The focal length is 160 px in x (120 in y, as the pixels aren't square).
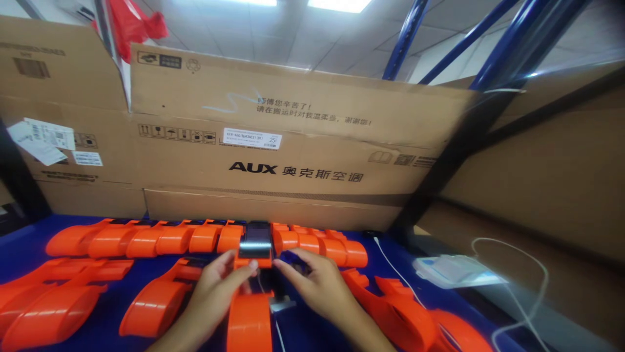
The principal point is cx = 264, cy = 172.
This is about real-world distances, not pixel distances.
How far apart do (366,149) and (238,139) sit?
0.340 m

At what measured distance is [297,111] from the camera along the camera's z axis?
0.379m

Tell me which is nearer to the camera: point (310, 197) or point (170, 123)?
point (170, 123)

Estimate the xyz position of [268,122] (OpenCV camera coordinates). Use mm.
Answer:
(9, -162, 380)

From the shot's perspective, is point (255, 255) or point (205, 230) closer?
point (255, 255)

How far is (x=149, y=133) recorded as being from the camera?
37.8 centimetres

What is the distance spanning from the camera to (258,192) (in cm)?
47.6

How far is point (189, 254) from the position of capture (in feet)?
1.189

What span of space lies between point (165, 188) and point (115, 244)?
0.190m

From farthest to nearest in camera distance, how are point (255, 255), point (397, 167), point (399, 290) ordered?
point (397, 167)
point (399, 290)
point (255, 255)

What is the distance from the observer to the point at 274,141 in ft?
1.309

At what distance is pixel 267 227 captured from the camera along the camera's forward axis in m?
0.496

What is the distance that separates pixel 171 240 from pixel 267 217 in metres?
0.290

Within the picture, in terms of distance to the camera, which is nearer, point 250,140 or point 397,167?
point 250,140

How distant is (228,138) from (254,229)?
0.369 meters

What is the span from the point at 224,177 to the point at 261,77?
0.334 m

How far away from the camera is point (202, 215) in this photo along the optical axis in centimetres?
51.7

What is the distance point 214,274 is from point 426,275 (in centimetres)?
50.8

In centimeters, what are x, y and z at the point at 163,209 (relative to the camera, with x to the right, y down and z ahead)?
(-32.2, 15.6, 49.7)

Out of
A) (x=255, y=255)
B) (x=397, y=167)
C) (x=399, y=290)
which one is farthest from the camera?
(x=397, y=167)

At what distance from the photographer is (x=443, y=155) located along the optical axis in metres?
0.438

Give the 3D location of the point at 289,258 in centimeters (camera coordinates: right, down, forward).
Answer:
(4.3, 19.8, 27.2)

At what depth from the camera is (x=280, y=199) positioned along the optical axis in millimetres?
498
